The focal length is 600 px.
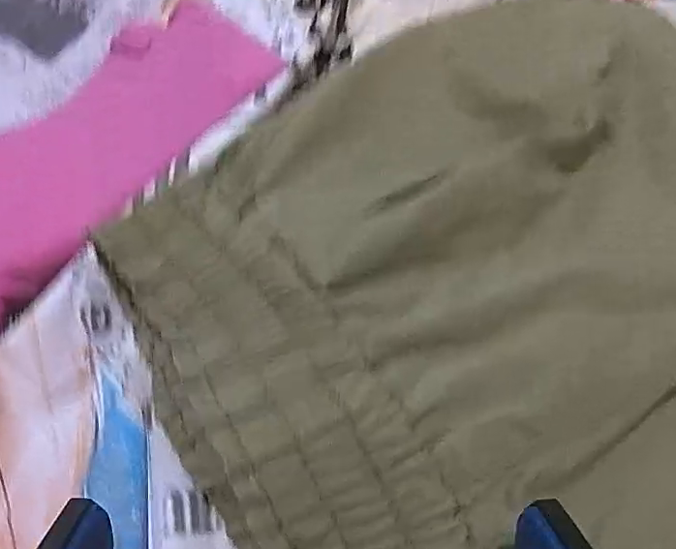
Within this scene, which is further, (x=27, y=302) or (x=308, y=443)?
(x=27, y=302)

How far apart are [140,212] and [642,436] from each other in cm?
19.1

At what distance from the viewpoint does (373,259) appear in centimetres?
18.8

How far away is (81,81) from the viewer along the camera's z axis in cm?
39.5

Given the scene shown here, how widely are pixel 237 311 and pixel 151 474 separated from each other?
0.063 m

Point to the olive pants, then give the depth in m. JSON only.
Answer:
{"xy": [599, 307], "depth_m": 0.164}

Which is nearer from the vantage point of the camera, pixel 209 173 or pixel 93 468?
pixel 93 468

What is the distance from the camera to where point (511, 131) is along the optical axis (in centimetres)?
23.7

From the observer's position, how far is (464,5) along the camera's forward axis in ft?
0.993

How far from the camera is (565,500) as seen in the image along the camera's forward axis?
131mm

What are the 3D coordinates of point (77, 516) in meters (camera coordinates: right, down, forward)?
(-0.047, 0.042, 0.093)

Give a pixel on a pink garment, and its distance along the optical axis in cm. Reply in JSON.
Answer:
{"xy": [56, 181], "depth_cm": 29.7}

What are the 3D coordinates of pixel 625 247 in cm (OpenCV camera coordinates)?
(9.7, -1.1, 18.5)

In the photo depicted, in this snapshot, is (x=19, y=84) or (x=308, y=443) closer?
(x=308, y=443)

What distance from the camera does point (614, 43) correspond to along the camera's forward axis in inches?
10.21

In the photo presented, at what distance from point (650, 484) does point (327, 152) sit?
171 millimetres

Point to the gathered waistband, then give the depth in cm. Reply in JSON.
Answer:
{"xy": [308, 462], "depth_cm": 14.5}

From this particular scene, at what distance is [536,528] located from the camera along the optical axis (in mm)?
92

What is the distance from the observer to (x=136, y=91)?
32.5 cm

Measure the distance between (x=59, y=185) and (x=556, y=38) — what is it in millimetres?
266
